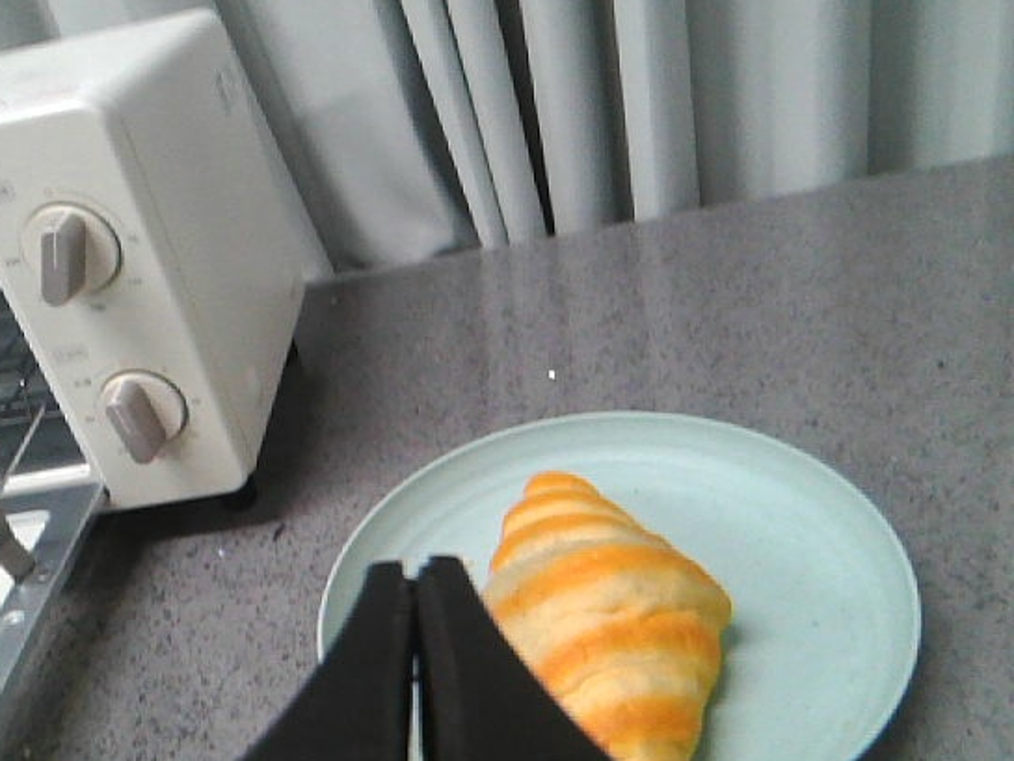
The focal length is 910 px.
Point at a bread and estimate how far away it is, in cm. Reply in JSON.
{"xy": [598, 601], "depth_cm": 27.9}
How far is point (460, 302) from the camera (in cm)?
59.0
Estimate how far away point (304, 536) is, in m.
0.414
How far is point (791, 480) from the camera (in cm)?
35.1
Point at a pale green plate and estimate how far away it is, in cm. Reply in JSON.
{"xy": [821, 642], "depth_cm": 30.0}
